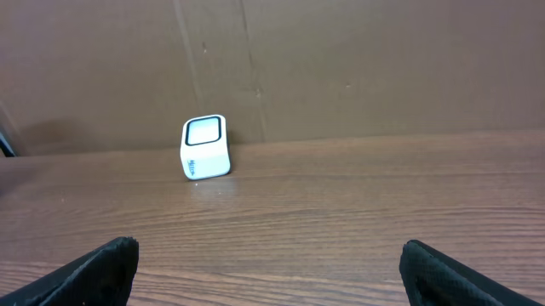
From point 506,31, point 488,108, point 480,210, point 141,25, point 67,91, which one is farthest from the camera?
point 67,91

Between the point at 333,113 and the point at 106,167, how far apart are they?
1.803ft

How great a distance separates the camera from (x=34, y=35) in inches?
26.00

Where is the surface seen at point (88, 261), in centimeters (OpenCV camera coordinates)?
(-4.8, 2.9, 7.3)

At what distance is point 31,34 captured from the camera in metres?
0.661

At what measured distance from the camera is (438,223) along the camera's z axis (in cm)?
34.6

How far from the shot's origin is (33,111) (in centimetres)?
76.5

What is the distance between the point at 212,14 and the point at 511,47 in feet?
1.844

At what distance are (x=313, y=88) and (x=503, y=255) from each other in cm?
41.6

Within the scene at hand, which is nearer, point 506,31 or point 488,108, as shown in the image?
point 506,31

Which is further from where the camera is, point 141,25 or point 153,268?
point 141,25

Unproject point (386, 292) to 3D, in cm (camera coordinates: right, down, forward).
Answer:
(11.5, 14.0, 27.2)

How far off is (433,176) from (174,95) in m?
0.564

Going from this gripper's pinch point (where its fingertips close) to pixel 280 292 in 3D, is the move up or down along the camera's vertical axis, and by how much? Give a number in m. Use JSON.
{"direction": "down", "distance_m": 0.114}

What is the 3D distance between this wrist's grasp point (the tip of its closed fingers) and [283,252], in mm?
261

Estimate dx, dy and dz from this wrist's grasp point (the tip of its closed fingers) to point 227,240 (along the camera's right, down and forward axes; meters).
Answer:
(-0.057, 0.085, 0.279)

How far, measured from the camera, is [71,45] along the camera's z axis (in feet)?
2.147

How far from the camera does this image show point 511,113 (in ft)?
1.762

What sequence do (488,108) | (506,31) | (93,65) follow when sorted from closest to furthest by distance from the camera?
(506,31) < (488,108) < (93,65)

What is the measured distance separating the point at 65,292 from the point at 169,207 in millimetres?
424

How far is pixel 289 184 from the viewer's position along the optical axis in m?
0.480

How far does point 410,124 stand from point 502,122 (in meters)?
0.172

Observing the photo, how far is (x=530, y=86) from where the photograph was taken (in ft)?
1.679

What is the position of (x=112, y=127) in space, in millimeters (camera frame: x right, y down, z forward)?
(-421, -66, 735)

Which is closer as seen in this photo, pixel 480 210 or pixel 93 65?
pixel 480 210

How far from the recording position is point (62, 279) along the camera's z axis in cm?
6.4

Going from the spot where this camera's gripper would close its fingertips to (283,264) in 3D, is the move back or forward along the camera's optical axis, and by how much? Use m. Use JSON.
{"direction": "forward", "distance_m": 0.228}
